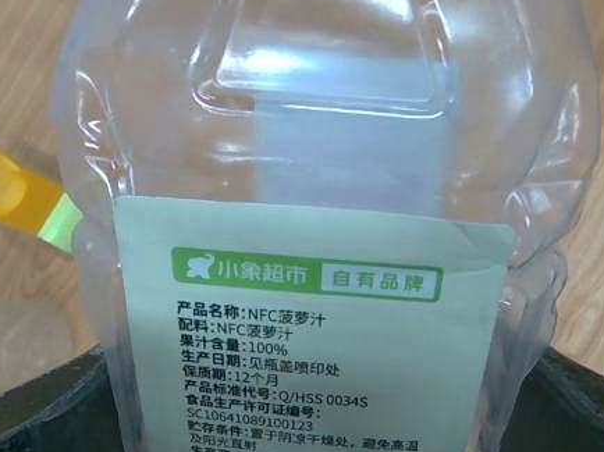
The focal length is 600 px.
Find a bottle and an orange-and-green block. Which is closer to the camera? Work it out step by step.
Bottle: at (324, 57), depth ≈ 7.1 cm
Orange-and-green block: at (13, 195), depth ≈ 32.3 cm
Comparison: 7.1 < 32.3
Closer to the camera: bottle
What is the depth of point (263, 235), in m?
0.073
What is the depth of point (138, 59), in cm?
7.2
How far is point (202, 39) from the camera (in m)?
0.072
